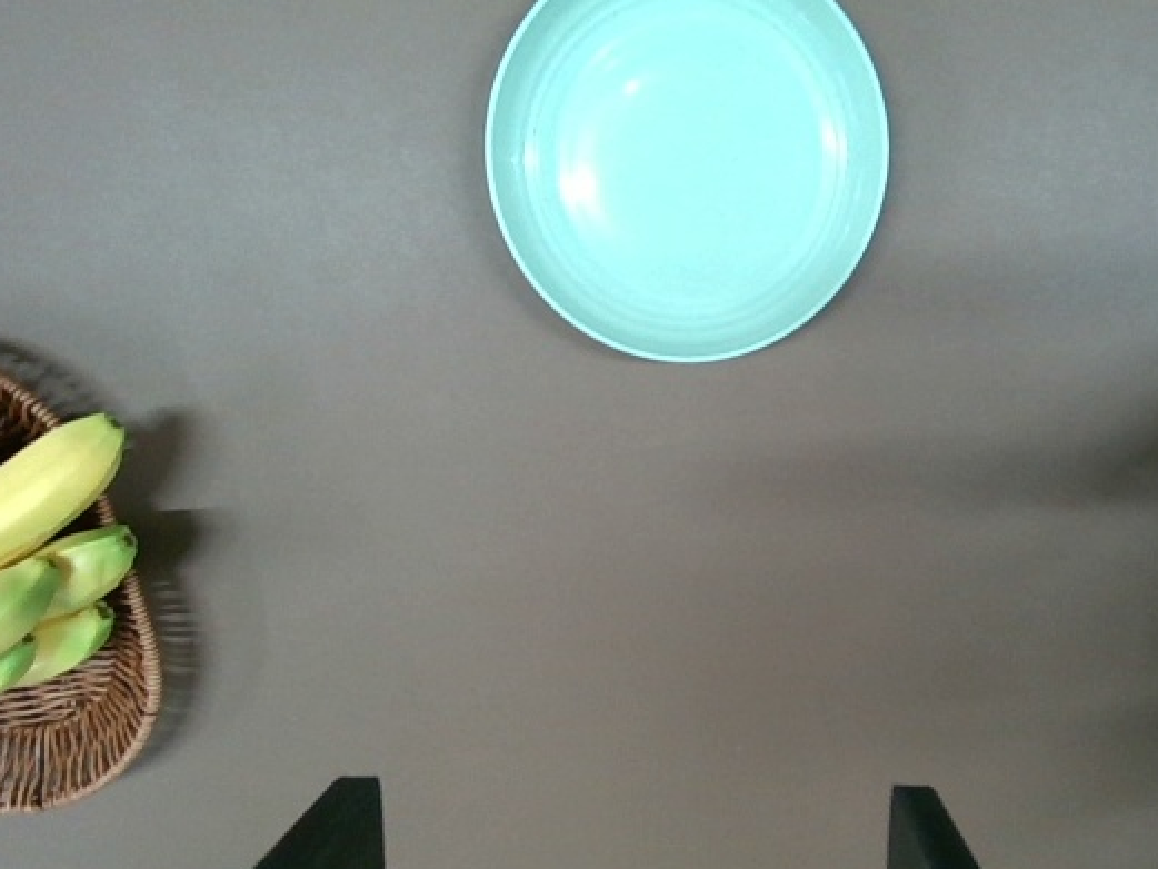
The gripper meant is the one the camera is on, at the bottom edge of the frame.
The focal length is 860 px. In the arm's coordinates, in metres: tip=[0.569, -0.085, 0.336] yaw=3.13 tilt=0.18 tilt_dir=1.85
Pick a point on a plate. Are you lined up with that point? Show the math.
Plate: at (687, 114)
Where the gripper would land: (642, 463)
Error right in the image ≈ 0.029 m
Error up in the image ≈ 0.183 m
Image right, in the arm's axes = (cos(yaw), sin(yaw)) = (cos(3.13), sin(3.13)) = (-1.000, 0.012)
Image up, in the arm's axes = (-sin(yaw), cos(yaw)) = (-0.012, -1.000)
Move = error right * image right + error up * image up = 0.029 * (-1.000, 0.012) + 0.183 * (-0.012, -1.000) = (-0.031, -0.183) m
New position = tip + move = (0.569, -0.085) + (-0.031, -0.183) = (0.538, -0.268) m
Length of the move = sqrt((-0.031)^2 + (-0.183)^2) = 0.186 m
Lined up (within 0.02 m)? 0.186 >= 0.02, so no
